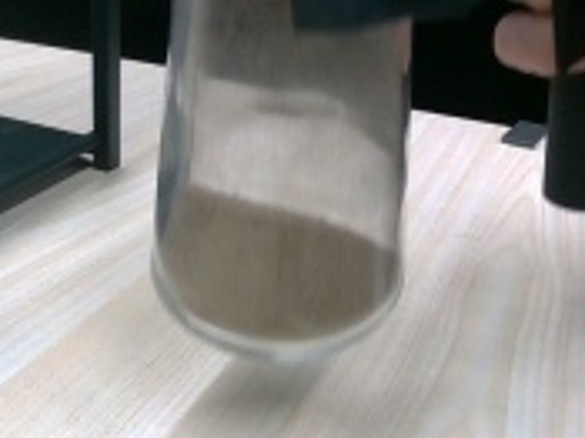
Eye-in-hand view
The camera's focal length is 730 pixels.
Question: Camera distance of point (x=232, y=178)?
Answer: 16.0 cm.

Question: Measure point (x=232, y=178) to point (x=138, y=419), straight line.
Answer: 8.5 cm.

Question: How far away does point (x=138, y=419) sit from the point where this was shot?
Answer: 20.5 cm.

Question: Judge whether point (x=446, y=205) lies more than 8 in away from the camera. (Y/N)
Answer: Y.

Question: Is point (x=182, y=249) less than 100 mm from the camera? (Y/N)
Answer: N.

